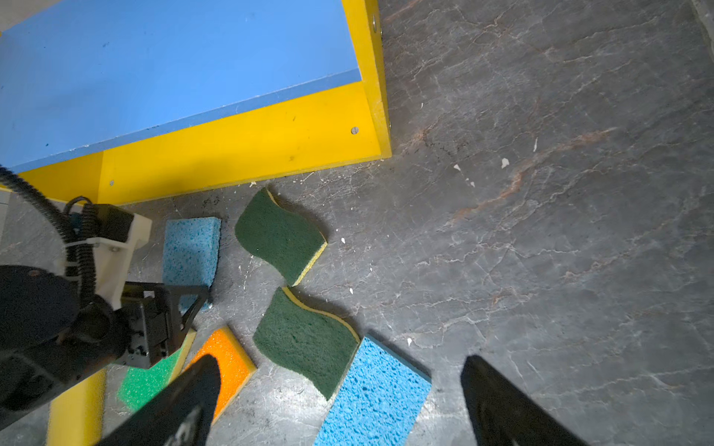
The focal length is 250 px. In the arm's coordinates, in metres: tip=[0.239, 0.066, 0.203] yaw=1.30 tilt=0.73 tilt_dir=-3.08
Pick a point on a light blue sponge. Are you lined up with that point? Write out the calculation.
Light blue sponge: at (385, 389)
Where the gripper would land if lowered straight down: (387, 309)
Gap right in the picture ≈ -0.004 m
Gap up in the picture ≈ -0.071 m
Picture right, in the arm's axes = (cos(yaw), sin(yaw)) = (cos(1.30), sin(1.30)) = (0.267, 0.964)
Picture up, in the arm's axes = (-sin(yaw), cos(yaw)) = (-0.964, 0.267)
Move = gap right × picture right + gap up × picture up = -0.004 × (0.267, 0.964) + (-0.071) × (-0.964, 0.267) = (0.067, -0.023) m
Goal = tip + move = (0.239, 0.066) + (0.067, -0.023) = (0.306, 0.043) m
Length of the move = √(0.067² + (-0.023)²) = 0.071 m
Lined up (within 0.02 m)? 0.071 ≥ 0.02, so no
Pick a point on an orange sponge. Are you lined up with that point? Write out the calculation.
Orange sponge: at (221, 346)
Where the gripper would land if lowered straight down: (387, 309)
Gap right in the picture ≈ -0.201 m
Gap up in the picture ≈ -0.042 m
Picture right, in the arm's axes = (cos(yaw), sin(yaw)) = (cos(1.30), sin(1.30)) = (0.267, 0.964)
Picture up, in the arm's axes = (-sin(yaw), cos(yaw)) = (-0.964, 0.267)
Move = gap right × picture right + gap up × picture up = -0.201 × (0.267, 0.964) + (-0.042) × (-0.964, 0.267) = (-0.013, -0.205) m
Goal = tip + move = (0.239, 0.066) + (-0.013, -0.205) = (0.226, -0.139) m
Length of the move = √((-0.013)² + (-0.205)²) = 0.205 m
Lined up (within 0.02 m)? 0.205 ≥ 0.02, so no
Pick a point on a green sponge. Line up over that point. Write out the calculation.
Green sponge: at (276, 234)
Where the gripper would land if lowered straight down: (387, 309)
Gap right in the picture ≈ -0.129 m
Gap up in the picture ≈ 0.082 m
Picture right, in the arm's axes = (cos(yaw), sin(yaw)) = (cos(1.30), sin(1.30)) = (0.267, 0.964)
Picture up, in the arm's axes = (-sin(yaw), cos(yaw)) = (-0.964, 0.267)
Move = gap right × picture right + gap up × picture up = -0.129 × (0.267, 0.964) + 0.082 × (-0.964, 0.267) = (-0.113, -0.102) m
Goal = tip + move = (0.239, 0.066) + (-0.113, -0.102) = (0.126, -0.036) m
Length of the move = √((-0.113)² + (-0.102)²) = 0.152 m
Lined up before moving (within 0.02 m)? 0.152 ≥ 0.02, so no
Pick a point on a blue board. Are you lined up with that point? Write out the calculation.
Blue board: at (115, 73)
Where the gripper would land if lowered straight down: (387, 309)
Gap right in the picture ≈ -0.248 m
Gap up in the picture ≈ 0.223 m
Picture right, in the arm's axes = (cos(yaw), sin(yaw)) = (cos(1.30), sin(1.30)) = (0.267, 0.964)
Picture up, in the arm's axes = (-sin(yaw), cos(yaw)) = (-0.964, 0.267)
Move = gap right × picture right + gap up × picture up = -0.248 × (0.267, 0.964) + 0.223 × (-0.964, 0.267) = (-0.281, -0.180) m
Goal = tip + move = (0.239, 0.066) + (-0.281, -0.180) = (-0.042, -0.114) m
Length of the move = √((-0.281)² + (-0.180)²) = 0.334 m
Lined up (within 0.02 m)? 0.334 ≥ 0.02, so no
